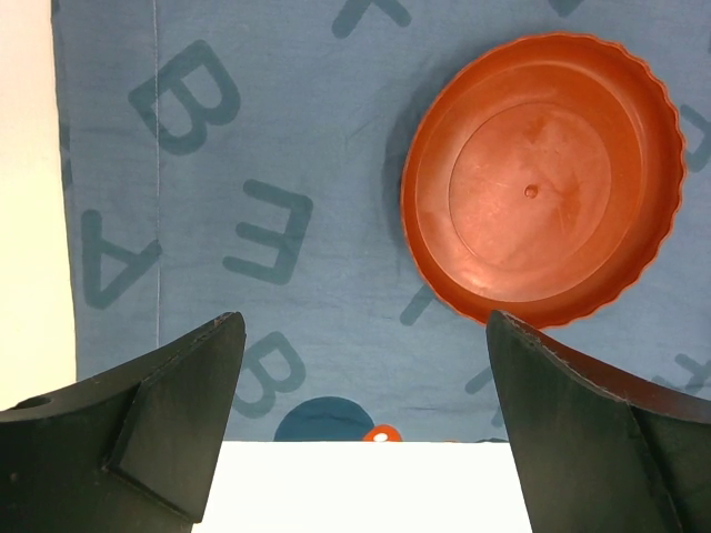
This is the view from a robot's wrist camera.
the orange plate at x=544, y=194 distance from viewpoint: 27 centimeters
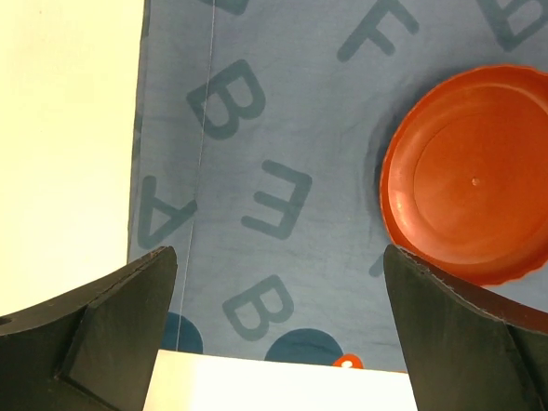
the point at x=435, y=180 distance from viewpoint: 30 centimeters
